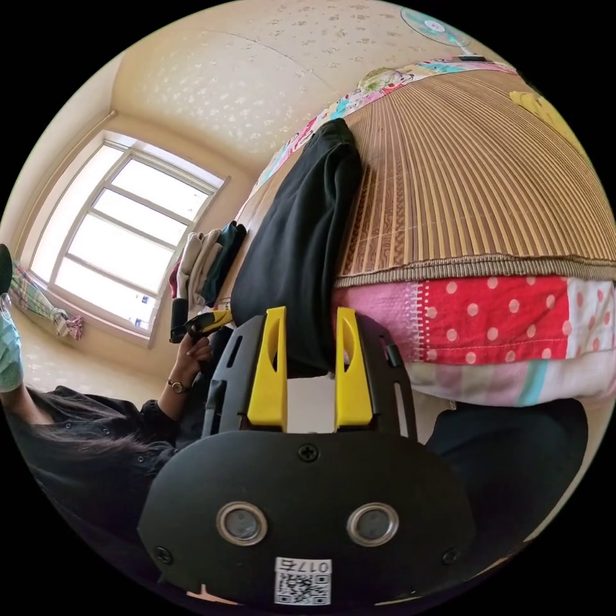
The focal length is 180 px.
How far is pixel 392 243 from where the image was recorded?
4.51 inches

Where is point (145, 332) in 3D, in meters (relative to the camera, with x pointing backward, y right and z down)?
(-1.081, -1.283, 0.142)

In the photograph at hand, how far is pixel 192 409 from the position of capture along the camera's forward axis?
312 millimetres

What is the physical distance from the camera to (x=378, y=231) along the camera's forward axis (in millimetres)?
128

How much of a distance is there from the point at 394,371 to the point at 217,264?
0.554m

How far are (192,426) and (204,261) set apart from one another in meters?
0.431

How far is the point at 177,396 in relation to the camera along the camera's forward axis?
0.313 metres

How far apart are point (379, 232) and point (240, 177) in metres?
1.769

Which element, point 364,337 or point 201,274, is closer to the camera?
point 364,337

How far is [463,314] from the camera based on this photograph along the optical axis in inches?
2.91

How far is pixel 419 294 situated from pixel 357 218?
101 millimetres

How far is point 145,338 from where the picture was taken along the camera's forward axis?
105.3cm

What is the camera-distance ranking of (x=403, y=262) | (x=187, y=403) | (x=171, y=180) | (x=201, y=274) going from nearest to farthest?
1. (x=403, y=262)
2. (x=187, y=403)
3. (x=201, y=274)
4. (x=171, y=180)

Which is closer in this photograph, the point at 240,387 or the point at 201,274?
the point at 240,387

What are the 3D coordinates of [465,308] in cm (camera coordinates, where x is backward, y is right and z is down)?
(-7.3, 8.4, -0.3)

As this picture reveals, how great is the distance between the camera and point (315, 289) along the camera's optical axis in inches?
5.64

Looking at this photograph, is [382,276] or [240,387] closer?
[240,387]

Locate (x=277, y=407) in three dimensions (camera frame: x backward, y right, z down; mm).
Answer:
(-62, -11, 35)

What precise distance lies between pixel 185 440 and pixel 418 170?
0.541 meters

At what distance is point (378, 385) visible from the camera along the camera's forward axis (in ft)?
0.224

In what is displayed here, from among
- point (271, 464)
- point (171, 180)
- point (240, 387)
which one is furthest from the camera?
point (171, 180)

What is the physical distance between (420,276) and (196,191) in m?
1.853

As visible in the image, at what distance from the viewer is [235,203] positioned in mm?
1331
